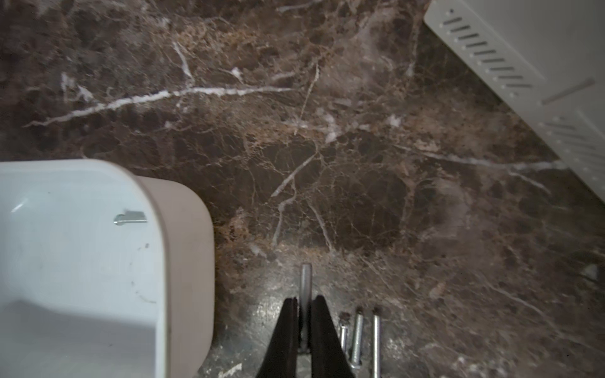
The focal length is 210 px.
lens-to-pixel (164, 260) distance = 4.1 inches
pixel (410, 120) camera range = 5.7 inches
true distance the held screw at (305, 278) to pixel (214, 90) = 6.0 inches
